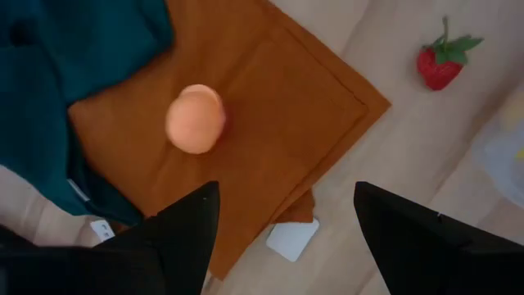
Question: sideways and vertical correction to aim the gripper at the strawberry at column 443, row 58? Answer in a sentence.
Answer: Relative to where the gripper currently aims, the strawberry at column 443, row 58 lies 4.8 inches to the right and 2.1 inches up.

Question: What planar nudge makes the fingers point straight at the orange cloth at column 303, row 105? Answer in a sentence.
Answer: Relative to where the gripper currently aims, the orange cloth at column 303, row 105 lies 1.0 inches to the right and 0.5 inches up.

Question: Alignment to the pale orange rounded toy fruit, two components please: lateral and vertical. Answer in a sentence.
Answer: Aligning the claw with the pale orange rounded toy fruit in the tool frame takes 2.6 inches to the left and 0.2 inches up.

Question: How far in the gripper's pointing direction does the strawberry at column 443, row 58 lie beyond the fingertips? Answer in a sentence.
Answer: Only counting the approach direction, the strawberry at column 443, row 58 is forward of the fingertip plane by 4.4 inches.

Question: How far ahead along the tool axis is the orange cloth at column 303, row 105 from the TCP? Answer in a sentence.
Answer: The orange cloth at column 303, row 105 lies ahead of the gripper tips, along the gripper axis, by 5.6 inches.

Question: Would a 8 inches advance of the TCP along its approach vector fall short of the pale orange rounded toy fruit? Reply YES or NO.
Answer: NO.

